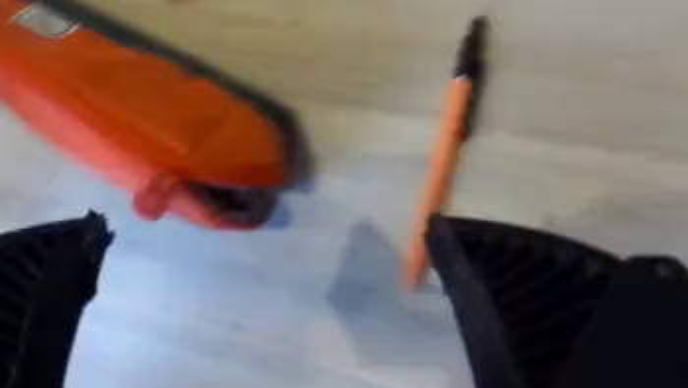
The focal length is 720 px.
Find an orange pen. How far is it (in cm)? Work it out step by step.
Location: (472, 56)
Opposite edges: (413, 287), (483, 18)
Span in pixels = sqrt((483 - 413)**2 + (287 - 18)**2) = 278 px
Physical span ~ 14.7 cm
Depth = focal length * physical span / span in pixels = 720 * 14.7 / 278 = 38.1 cm
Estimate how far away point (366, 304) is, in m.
0.395
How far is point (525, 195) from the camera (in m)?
0.370
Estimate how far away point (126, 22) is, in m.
0.459
